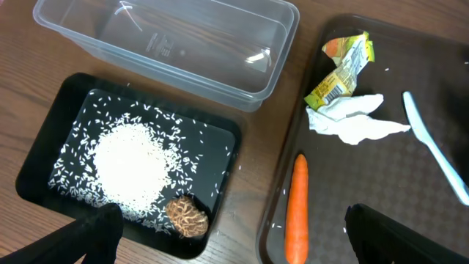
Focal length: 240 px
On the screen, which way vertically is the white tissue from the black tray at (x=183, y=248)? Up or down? up
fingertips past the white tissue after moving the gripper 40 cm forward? yes
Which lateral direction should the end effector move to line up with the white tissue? right
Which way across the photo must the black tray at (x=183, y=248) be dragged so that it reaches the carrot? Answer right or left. right
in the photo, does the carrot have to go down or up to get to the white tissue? up
